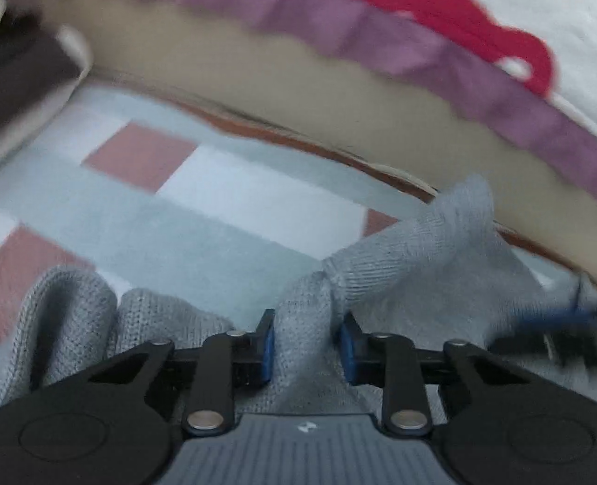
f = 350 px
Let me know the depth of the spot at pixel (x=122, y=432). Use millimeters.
The spot at pixel (x=122, y=432) sits about 54 mm away.
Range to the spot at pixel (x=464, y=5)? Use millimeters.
Depth: 177 mm.
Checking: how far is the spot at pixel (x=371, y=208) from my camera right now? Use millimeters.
Estimated at 298 mm.
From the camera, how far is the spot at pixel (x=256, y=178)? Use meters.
Roughly 0.302 m from the viewpoint.
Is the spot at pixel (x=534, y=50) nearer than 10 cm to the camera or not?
no
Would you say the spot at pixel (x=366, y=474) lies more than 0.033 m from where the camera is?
yes
